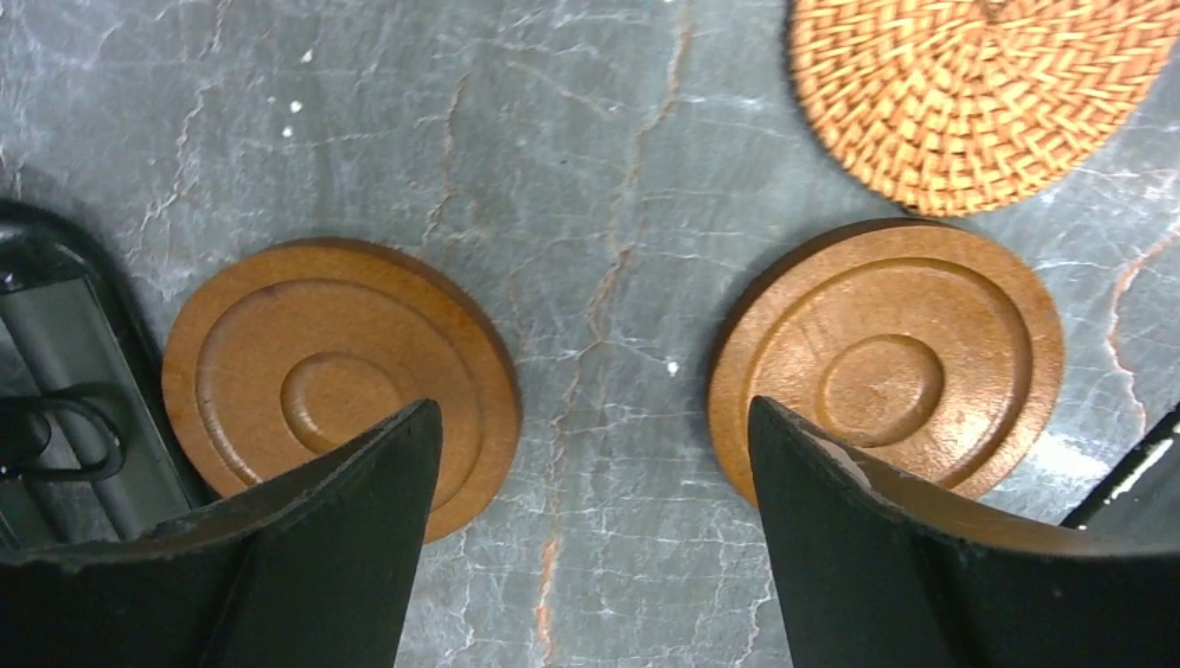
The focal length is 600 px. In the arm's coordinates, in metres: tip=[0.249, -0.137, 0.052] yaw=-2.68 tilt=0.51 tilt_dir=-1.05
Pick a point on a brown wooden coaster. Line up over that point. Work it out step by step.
Brown wooden coaster: at (330, 333)
Where the gripper would land: (597, 343)
Gap right in the picture ≈ -0.079 m
Gap up in the picture ≈ 0.008 m
Picture right, in the arm's axes = (cos(yaw), sin(yaw)) = (cos(-2.68), sin(-2.68)) = (-0.895, -0.445)
Picture up, in the arm's axes = (-sin(yaw), cos(yaw)) = (0.445, -0.895)
Move = gap right · picture right + gap up · picture up = -0.079 · (-0.895, -0.445) + 0.008 · (0.445, -0.895) = (0.074, 0.028) m
Target = tip + move = (0.249, -0.137) + (0.074, 0.028) = (0.323, -0.109) m
Length of the move = √(0.074² + 0.028²) = 0.079 m
Lined up already (within 0.02 m)? 0.079 ≥ 0.02, so no
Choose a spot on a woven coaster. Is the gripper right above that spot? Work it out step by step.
Woven coaster: at (965, 93)
Where the gripper would land: (597, 343)
Gap right in the picture ≈ 0.098 m
Gap up in the picture ≈ 0.073 m
Picture right, in the arm's axes = (cos(yaw), sin(yaw)) = (cos(-2.68), sin(-2.68)) = (-0.895, -0.445)
Picture up, in the arm's axes = (-sin(yaw), cos(yaw)) = (0.445, -0.895)
Move = gap right · picture right + gap up · picture up = 0.098 · (-0.895, -0.445) + 0.073 · (0.445, -0.895) = (-0.055, -0.109) m
Target = tip + move = (0.249, -0.137) + (-0.055, -0.109) = (0.194, -0.246) m
Length of the move = √((-0.055)² + (-0.109)²) = 0.122 m
Lined up (within 0.02 m)? 0.122 ≥ 0.02, so no
